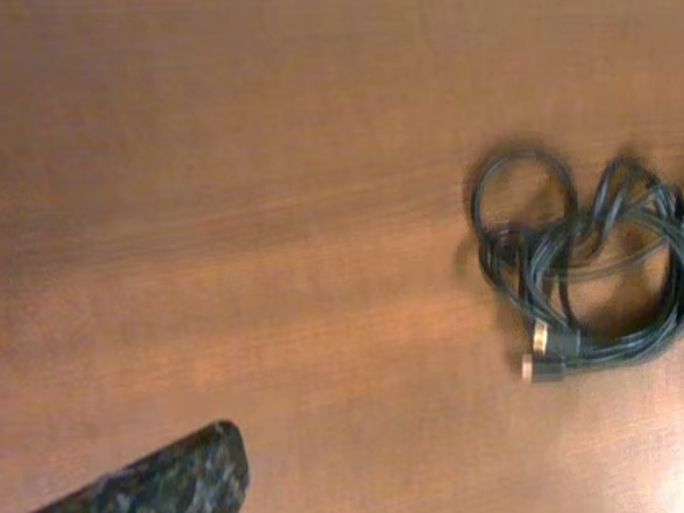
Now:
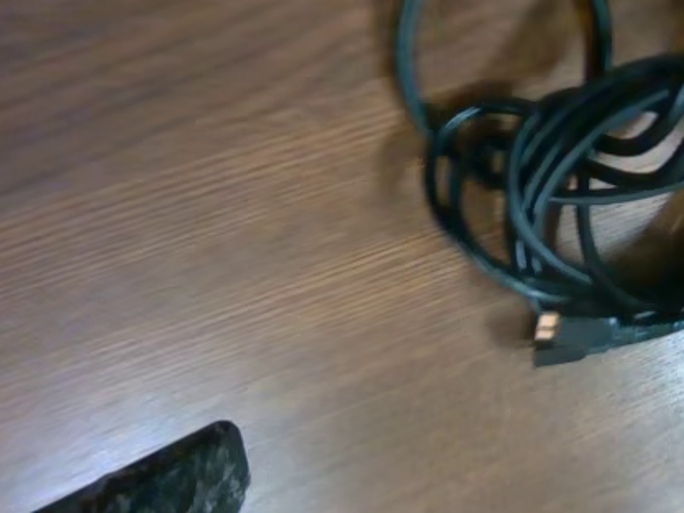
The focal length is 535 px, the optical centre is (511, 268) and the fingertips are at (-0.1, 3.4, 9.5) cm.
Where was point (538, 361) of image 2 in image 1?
[532, 376]
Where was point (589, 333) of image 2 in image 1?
[566, 343]
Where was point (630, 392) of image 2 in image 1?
[598, 421]
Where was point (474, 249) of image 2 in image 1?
[506, 292]
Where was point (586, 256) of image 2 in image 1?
[566, 314]
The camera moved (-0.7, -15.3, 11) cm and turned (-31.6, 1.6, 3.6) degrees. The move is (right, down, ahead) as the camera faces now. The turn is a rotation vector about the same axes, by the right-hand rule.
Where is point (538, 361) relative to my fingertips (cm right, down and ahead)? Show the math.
In image 1: (532, 376)
Lens distortion: small
With the camera's turn undone = (532, 376) rotated by (31.6, -1.6, -3.6) degrees = (515, 70)
Parallax in y = 70 - 361 = -291 px
Pixels from centre = 70 - 268 = -198 px
Depth = (focal length * move down - pixels from centre * move ahead) / parallax = (535 * (-15.3) - (-198) * 11) / (-291) = (-8185.5 - (-2178)) / (-291) = -6007.5 / (-291) = 20.6 cm
Right of the camera = (x - centre x) * depth / focal length = (538 - 511) * 20.6 / 535 = 1.0 cm
Down from the camera = (y - centre y) * depth / focal length = (361 - 268) * 20.6 / 535 = 3.6 cm
Offset = (right, down, depth) - fingertips = (1.0, 3.6, 20.6) - (-0.1, 3.4, 9.5) = (1.1, 0.2, 11.1) cm
If I closed now, would that point be between the fingertips? no
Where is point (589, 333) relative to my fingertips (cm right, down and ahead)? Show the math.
In image 1: (566, 343)
Lens distortion: small
With the camera's turn undone = (566, 343) rotated by (31.6, -1.6, -3.6) degrees = (549, 31)
Parallax in y = 31 - 333 = -302 px
Pixels from centre = 31 - 268 = -237 px
Depth = (focal length * move down - pixels from centre * move ahead) / parallax = (535 * (-15.3) - (-237) * 11) / (-302) = (-8185.5 - (-2607)) / (-302) = -5578.5 / (-302) = 18.5 cm
Right of the camera = (x - centre x) * depth / focal length = (589 - 511) * 18.5 / 535 = 2.7 cm
Down from the camera = (y - centre y) * depth / focal length = (333 - 268) * 18.5 / 535 = 2.2 cm
Offset = (right, down, depth) - fingertips = (2.7, 2.2, 18.5) - (-0.1, 3.4, 9.5) = (2.8, -1.2, 9.0) cm
If I closed now, would that point be between the fingertips? no
